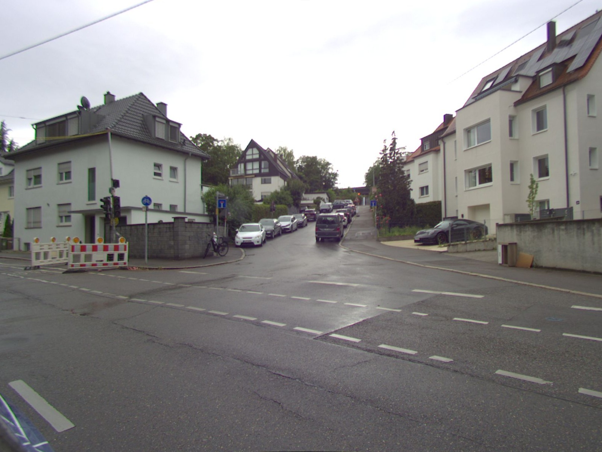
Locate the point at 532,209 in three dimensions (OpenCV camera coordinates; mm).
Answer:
(15011, -1042, 24048)

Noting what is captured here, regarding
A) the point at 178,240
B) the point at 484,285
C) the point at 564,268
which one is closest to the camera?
the point at 484,285

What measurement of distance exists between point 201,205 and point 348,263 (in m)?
19.3

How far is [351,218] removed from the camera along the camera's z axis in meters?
46.5

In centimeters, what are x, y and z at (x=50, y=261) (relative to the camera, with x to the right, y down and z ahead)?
(-1349, 190, 2052)

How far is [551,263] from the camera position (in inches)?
466

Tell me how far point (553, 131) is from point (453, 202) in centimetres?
1010

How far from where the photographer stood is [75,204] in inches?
1034

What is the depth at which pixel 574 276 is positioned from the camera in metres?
9.84

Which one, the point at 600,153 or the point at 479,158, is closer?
the point at 600,153

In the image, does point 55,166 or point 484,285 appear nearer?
point 484,285

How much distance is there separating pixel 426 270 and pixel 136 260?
14.0 meters

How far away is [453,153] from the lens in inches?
1243

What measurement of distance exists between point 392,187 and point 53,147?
26.0 m

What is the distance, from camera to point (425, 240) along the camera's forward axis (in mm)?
20926

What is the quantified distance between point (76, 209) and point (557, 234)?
27.8m

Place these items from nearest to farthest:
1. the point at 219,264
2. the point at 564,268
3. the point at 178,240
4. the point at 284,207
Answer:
the point at 564,268 < the point at 219,264 < the point at 178,240 < the point at 284,207

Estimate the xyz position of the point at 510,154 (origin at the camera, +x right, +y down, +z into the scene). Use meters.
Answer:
(14.03, -4.62, 24.85)

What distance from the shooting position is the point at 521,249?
511 inches

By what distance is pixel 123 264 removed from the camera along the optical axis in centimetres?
1559

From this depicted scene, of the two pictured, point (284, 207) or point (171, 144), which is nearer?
point (171, 144)

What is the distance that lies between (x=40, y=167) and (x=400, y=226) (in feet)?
93.0

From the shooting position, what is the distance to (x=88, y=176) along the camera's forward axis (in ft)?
84.5
